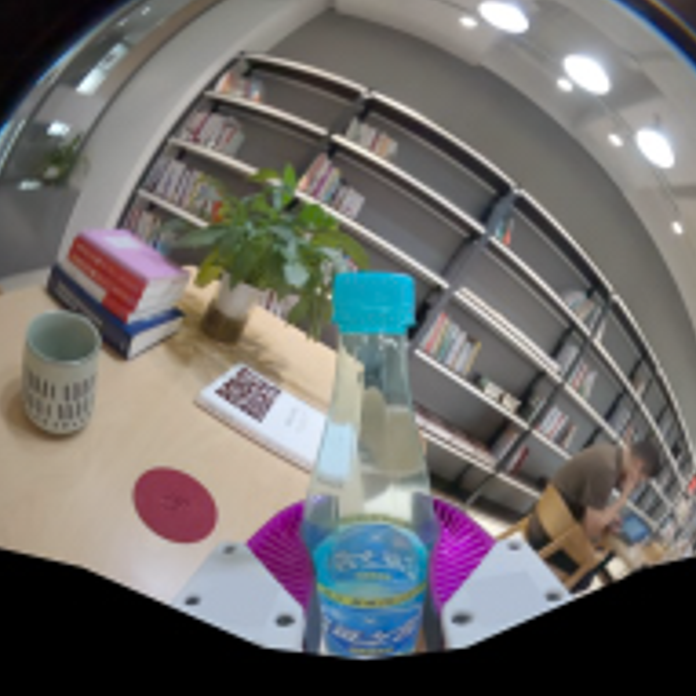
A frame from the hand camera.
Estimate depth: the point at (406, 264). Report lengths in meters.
Roughly 1.972 meters

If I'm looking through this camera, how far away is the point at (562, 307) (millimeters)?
Roughly 1743 millimeters

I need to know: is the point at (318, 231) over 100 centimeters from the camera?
No

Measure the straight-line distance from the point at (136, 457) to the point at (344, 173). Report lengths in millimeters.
Roughly 2049 millimeters

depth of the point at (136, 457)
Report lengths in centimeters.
Roughly 25.8 centimeters

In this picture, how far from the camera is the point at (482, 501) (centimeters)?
Roughly 235.4 centimeters

